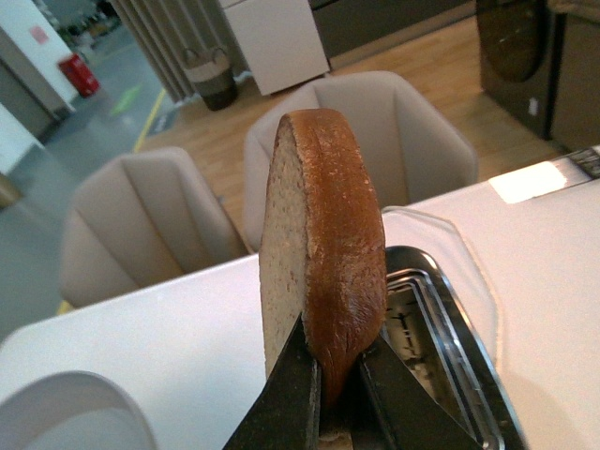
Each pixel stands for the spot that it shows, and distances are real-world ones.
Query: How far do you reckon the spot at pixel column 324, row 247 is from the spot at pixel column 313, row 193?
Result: approx. 13 mm
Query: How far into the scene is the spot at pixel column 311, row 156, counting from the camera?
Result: approx. 91 mm
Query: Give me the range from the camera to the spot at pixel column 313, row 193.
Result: approx. 83 mm
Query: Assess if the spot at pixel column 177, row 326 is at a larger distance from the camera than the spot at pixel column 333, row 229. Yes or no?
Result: yes
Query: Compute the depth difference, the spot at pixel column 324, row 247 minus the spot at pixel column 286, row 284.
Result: approx. -28 mm
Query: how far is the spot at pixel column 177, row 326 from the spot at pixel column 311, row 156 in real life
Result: approx. 671 mm
